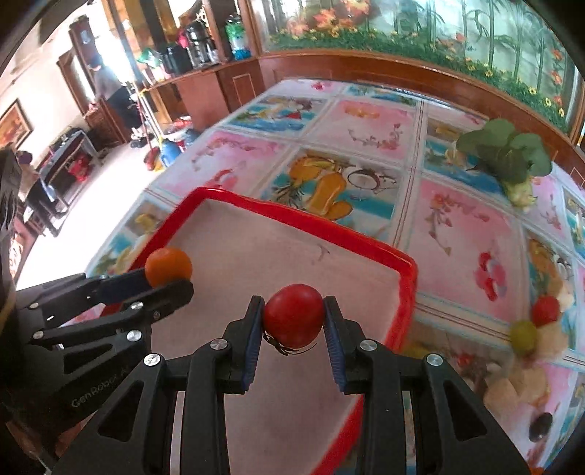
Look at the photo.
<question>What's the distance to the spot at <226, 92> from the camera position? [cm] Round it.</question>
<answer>approx. 105 centimeters</answer>
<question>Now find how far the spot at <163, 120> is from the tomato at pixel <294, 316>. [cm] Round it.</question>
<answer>approx. 216 centimeters</answer>
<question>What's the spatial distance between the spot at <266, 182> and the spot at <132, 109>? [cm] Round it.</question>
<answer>approx. 379 centimeters</answer>
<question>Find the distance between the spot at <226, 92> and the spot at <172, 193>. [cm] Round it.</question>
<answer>approx. 117 centimeters</answer>
